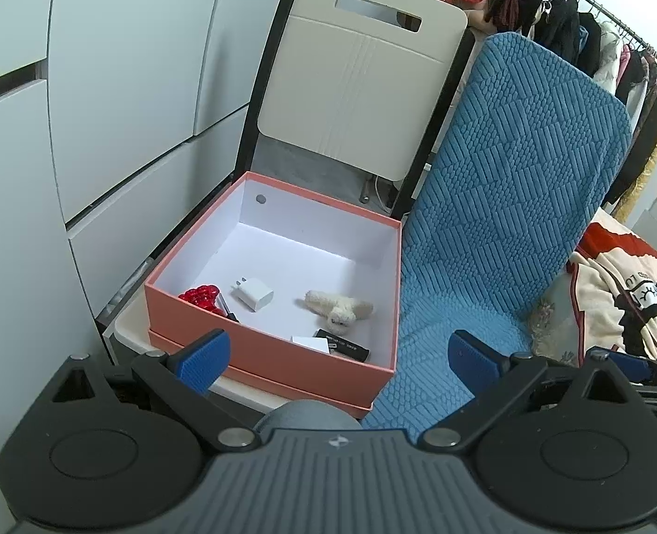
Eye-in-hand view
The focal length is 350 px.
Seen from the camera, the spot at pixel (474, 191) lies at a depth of 61.0 cm.
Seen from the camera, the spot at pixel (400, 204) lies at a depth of 65.6 cm.
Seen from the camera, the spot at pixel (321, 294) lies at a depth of 57.7 cm.
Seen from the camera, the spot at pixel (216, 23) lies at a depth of 53.6 cm.
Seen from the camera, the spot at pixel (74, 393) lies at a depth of 7.5 cm.
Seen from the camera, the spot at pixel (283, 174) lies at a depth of 181.9 cm.
